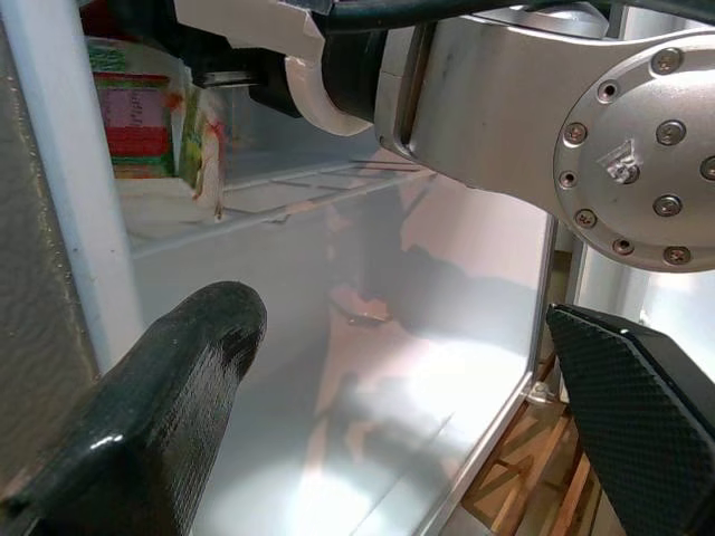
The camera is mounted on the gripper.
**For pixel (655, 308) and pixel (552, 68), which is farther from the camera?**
Pixel (655, 308).

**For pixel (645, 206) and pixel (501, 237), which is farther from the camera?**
Pixel (501, 237).

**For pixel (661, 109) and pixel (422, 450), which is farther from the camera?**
Pixel (422, 450).

